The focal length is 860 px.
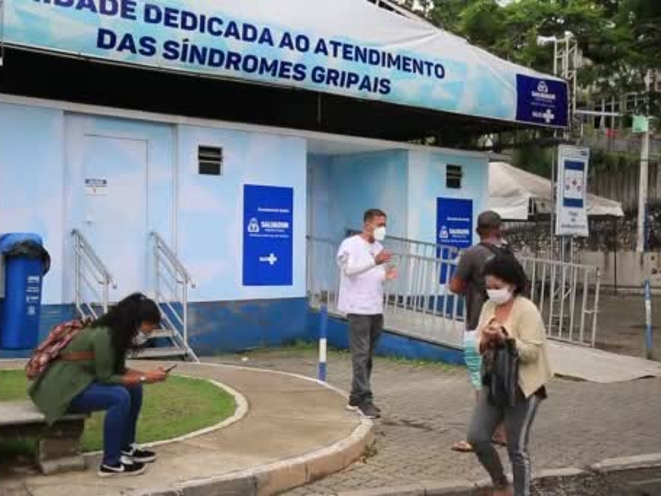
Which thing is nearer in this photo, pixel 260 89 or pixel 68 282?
pixel 68 282

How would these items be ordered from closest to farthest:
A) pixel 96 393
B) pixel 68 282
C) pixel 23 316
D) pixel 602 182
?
pixel 96 393
pixel 23 316
pixel 68 282
pixel 602 182

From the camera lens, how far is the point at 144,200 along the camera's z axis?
1170 centimetres

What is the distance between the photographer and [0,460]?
5.98 metres

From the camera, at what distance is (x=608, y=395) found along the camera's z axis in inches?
384

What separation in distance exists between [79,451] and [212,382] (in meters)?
3.20

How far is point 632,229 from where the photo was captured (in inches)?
1048

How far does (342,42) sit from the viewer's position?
12351mm

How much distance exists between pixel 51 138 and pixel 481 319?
7.17 meters

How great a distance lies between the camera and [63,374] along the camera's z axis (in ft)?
18.5

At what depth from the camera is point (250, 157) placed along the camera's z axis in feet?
41.0

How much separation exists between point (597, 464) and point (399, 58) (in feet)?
25.5

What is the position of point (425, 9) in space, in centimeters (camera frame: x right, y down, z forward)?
(271, -681, 2447)

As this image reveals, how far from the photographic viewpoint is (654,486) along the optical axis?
247 inches

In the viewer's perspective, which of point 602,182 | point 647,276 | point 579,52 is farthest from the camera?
point 602,182

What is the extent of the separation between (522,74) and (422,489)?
9.92 meters

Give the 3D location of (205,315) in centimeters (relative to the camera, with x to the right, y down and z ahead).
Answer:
(-174, 94, 1199)

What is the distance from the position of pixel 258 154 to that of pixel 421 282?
3.06 meters

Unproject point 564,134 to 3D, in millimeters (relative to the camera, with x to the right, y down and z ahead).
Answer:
(4225, -2054, 15412)

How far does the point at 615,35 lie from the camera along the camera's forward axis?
15732mm

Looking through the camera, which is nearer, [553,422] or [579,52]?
[553,422]

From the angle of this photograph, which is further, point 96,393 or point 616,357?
point 616,357

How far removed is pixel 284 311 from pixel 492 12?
10.1 meters
